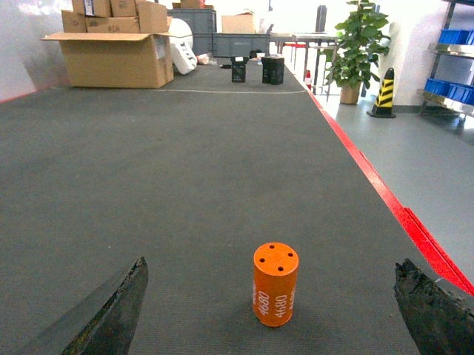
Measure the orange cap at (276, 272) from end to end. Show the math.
True size ≈ 8.6 cm
Edge pixels: (276, 242), (276, 326)
Size in the image = 326 - 242 = 84 px
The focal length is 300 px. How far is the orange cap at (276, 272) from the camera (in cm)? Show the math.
Depth = focal length * true size / size in the image = 300 * 8.6 / 84 = 30.7 cm
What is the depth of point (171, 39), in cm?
172.5
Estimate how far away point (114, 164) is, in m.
0.67
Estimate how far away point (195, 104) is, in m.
1.16
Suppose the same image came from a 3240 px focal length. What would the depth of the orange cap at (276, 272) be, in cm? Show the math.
Depth = focal length * true size / size in the image = 3240 * 8.6 / 84 = 331.7 cm
